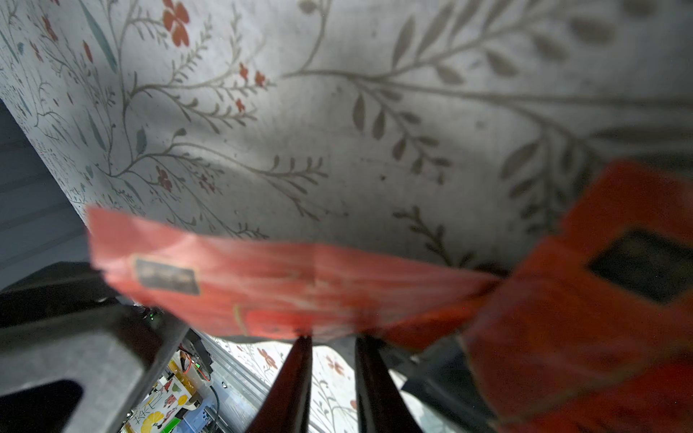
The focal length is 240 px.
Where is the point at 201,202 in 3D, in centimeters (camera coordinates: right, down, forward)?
(-6.9, -0.5, 12.5)

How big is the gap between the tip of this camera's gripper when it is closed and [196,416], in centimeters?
84.4

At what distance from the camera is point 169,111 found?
0.339 feet

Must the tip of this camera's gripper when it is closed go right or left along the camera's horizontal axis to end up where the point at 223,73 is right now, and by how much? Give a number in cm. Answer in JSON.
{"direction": "left", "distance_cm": 3.5}

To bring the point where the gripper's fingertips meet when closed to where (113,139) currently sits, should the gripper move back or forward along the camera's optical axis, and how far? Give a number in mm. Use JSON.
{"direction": "forward", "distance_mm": 65}

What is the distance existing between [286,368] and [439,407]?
48 mm

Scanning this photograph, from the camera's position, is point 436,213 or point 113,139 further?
point 113,139

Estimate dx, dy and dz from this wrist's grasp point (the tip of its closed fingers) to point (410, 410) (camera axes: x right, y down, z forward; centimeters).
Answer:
(1.9, -0.2, -3.2)

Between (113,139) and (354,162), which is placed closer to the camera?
(354,162)

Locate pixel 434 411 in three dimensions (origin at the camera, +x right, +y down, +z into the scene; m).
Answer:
(0.030, 0.057, 0.075)

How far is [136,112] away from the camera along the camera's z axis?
0.399 ft

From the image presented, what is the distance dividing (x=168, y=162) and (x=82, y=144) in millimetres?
168

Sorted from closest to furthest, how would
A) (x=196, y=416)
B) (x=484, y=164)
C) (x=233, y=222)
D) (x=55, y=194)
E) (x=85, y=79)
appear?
(x=484, y=164) < (x=233, y=222) < (x=85, y=79) < (x=55, y=194) < (x=196, y=416)

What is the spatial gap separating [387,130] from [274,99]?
0.034m

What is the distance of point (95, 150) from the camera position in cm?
19.7

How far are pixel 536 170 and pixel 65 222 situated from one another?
0.701 meters

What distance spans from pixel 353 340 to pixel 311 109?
0.080 meters

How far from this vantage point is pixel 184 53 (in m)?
0.081

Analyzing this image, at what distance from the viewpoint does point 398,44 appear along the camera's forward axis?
0.148ft

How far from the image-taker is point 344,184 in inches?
2.64

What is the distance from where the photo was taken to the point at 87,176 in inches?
10.35

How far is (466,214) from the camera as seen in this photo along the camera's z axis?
5.1 cm

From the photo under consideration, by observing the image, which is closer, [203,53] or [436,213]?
[436,213]

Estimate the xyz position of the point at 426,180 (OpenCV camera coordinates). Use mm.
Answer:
(20, -6, 53)

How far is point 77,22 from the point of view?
0.380 feet

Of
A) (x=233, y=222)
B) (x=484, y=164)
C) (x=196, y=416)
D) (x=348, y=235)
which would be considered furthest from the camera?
(x=196, y=416)
